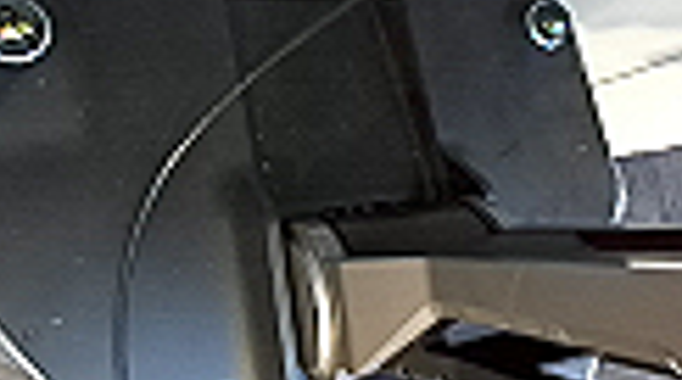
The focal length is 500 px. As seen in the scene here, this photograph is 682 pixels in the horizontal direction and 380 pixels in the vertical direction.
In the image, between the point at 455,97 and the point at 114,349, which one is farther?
the point at 455,97

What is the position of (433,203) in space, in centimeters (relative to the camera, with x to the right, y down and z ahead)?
(7.6, 1.2, 42.6)

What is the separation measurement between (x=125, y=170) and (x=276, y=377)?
20.1 cm

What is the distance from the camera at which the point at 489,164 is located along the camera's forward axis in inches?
20.97

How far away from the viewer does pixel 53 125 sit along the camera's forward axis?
37.4 cm

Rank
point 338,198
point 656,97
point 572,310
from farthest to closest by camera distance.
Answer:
point 656,97, point 338,198, point 572,310

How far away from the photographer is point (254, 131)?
467 millimetres

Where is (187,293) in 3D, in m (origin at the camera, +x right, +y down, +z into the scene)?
(-0.121, 0.081, 0.384)

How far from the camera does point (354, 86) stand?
1.747 feet

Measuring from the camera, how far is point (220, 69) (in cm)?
44.2

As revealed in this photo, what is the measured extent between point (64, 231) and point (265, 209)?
0.15 m

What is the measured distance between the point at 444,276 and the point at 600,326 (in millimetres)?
82

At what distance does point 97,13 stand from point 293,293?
0.931 ft

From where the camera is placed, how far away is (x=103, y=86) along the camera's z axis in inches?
15.62

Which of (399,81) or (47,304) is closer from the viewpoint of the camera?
(47,304)

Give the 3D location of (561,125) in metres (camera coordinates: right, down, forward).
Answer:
(0.246, -0.072, 0.585)

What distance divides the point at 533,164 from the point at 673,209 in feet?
2.27

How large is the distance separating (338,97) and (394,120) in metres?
0.06

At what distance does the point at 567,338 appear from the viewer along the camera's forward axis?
0.609 ft

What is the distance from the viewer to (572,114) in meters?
0.60

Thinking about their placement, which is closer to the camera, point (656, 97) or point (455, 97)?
point (455, 97)

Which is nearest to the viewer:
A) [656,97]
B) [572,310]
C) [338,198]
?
[572,310]

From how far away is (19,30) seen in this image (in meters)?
0.37
